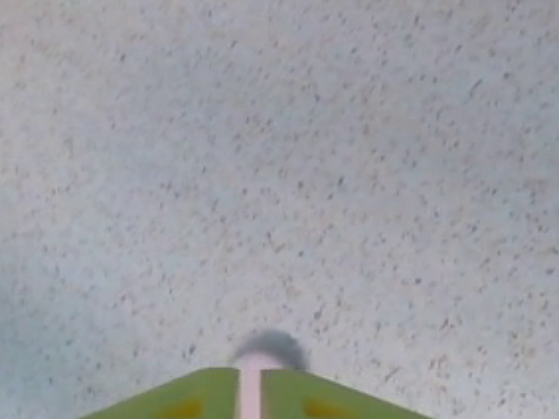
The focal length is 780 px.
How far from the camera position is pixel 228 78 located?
549 millimetres

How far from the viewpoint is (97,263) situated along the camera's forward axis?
544 millimetres

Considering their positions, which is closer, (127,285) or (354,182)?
(354,182)

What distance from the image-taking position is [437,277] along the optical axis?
0.456 m

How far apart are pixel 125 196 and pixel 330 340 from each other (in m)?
0.184

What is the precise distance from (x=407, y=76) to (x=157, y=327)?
0.230 meters

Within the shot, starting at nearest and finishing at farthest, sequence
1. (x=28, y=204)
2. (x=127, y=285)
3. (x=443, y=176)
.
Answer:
(x=443, y=176), (x=127, y=285), (x=28, y=204)

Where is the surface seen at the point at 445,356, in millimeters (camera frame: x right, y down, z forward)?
(91, 80, 443)

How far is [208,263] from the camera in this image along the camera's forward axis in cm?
51.2

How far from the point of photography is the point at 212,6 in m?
0.573

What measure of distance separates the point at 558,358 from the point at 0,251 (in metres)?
0.390

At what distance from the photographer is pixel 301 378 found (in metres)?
0.088

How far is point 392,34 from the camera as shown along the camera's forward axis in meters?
0.510

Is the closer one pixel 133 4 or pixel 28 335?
pixel 28 335

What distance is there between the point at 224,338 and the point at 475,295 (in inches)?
6.09

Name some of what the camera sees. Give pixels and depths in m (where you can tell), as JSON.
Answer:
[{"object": "thin pale pink earbud", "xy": [251, 382]}, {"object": "speckled tabletop", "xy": [433, 70], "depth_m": 0.492}]

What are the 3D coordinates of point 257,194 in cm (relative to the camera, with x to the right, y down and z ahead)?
(-1.5, -1.1, 51.4)

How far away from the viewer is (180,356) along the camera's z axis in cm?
50.1
